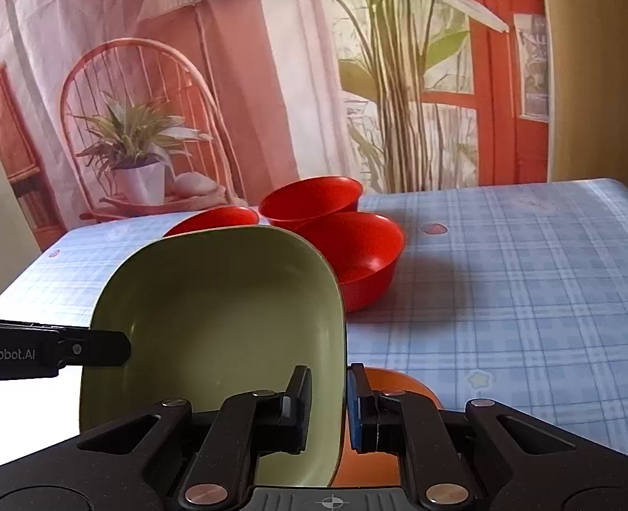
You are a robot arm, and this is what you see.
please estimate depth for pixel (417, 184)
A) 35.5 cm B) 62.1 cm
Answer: B) 62.1 cm
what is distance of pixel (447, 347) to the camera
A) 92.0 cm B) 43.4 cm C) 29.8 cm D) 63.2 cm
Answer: C) 29.8 cm
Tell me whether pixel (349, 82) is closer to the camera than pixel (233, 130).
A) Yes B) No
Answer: A) Yes
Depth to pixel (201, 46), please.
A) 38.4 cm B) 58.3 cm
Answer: B) 58.3 cm
